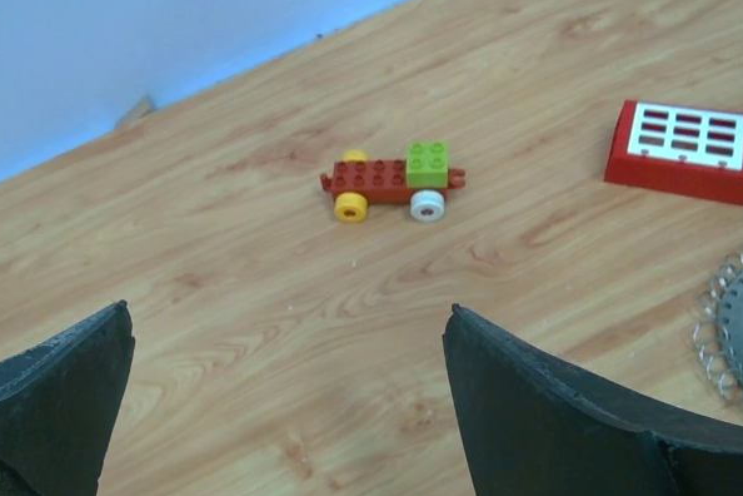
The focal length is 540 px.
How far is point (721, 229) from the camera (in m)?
0.39
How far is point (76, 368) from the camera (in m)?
0.11
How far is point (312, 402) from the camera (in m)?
0.39
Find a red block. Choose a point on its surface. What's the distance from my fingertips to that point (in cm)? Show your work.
Where the fingertips would meet: at (288, 317), depth ≈ 14.9 cm
Red block: at (691, 152), depth ≈ 39.4 cm
Ahead = object depth − fingertip depth = 39.4 − 14.9 = 24.5 cm
Right of the fingertips ≈ 29.4 cm
Down from the fingertips ≈ -9.3 cm
Distance = √(ahead² + right² + down²) = √(24.5² + 29.4² + (-9.3)²) = 39.4 cm
